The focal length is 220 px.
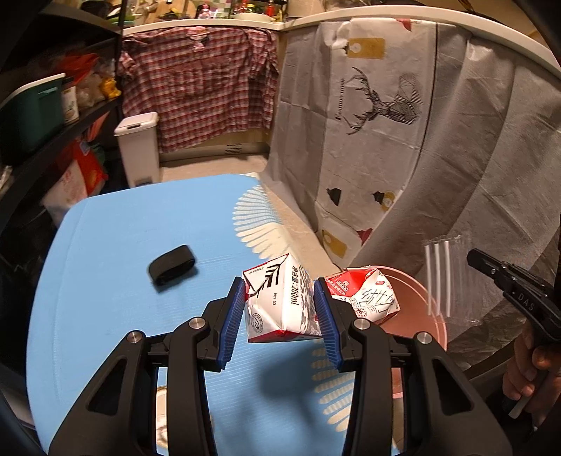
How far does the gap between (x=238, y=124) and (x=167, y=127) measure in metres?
0.381

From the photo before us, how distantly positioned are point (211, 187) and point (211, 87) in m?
0.785

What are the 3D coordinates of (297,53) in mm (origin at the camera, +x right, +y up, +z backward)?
(72, 748, -699)

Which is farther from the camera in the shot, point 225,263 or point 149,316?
point 225,263

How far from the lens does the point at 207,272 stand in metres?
0.283

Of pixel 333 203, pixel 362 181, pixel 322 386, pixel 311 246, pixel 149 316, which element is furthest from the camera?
pixel 311 246

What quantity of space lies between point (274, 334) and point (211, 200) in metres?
0.350

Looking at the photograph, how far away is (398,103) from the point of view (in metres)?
0.366

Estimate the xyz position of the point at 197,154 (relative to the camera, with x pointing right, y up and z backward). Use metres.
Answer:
(-0.492, 0.436, -1.163)

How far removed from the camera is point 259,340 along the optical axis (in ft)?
0.333

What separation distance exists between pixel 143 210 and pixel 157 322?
0.231 m

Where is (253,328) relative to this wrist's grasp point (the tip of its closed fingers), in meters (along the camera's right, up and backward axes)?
(-0.014, -0.017, 0.028)

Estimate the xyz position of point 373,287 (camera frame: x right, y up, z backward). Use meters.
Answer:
(0.062, -0.040, -0.132)

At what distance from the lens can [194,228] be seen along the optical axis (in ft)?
1.119

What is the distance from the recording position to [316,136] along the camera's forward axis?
0.668m

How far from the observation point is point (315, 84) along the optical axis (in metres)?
0.596

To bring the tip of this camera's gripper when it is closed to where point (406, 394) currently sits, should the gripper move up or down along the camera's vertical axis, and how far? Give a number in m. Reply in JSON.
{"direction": "down", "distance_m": 0.025}

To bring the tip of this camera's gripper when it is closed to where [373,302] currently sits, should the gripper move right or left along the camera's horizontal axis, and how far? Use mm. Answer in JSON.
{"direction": "right", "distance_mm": 62}

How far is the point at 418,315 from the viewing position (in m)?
0.349

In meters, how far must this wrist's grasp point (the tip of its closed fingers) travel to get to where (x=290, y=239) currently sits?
0.228

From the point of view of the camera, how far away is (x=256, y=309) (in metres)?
0.105

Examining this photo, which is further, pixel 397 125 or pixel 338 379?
pixel 397 125

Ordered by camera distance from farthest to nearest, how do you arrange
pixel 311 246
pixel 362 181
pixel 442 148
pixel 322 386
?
pixel 311 246 → pixel 362 181 → pixel 442 148 → pixel 322 386

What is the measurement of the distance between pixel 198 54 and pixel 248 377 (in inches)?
46.54

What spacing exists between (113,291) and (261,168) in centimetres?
107.1

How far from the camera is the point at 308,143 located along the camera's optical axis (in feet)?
2.473

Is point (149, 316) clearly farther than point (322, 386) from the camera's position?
Yes
